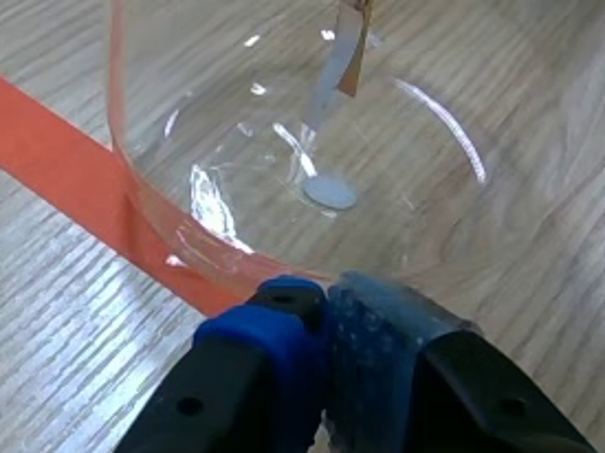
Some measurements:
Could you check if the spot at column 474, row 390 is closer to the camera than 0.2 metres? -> Yes
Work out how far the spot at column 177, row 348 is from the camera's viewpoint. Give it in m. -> Around 0.166 metres.
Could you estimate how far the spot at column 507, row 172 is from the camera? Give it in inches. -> Somewhere near 8.1 inches.
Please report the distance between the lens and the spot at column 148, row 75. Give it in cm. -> About 21.2 centimetres from the camera.
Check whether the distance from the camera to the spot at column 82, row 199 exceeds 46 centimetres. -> No
